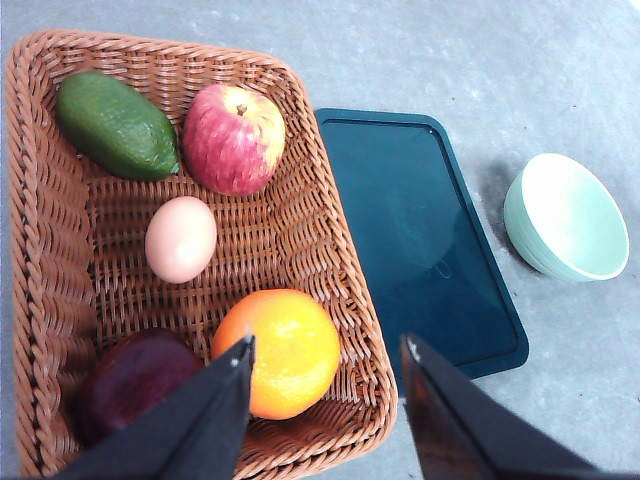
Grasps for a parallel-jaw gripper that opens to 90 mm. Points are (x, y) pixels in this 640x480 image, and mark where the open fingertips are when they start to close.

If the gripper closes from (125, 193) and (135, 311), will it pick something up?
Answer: No

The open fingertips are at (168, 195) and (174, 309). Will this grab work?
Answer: Yes

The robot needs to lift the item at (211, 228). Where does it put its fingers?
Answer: [[128, 235], [224, 260]]

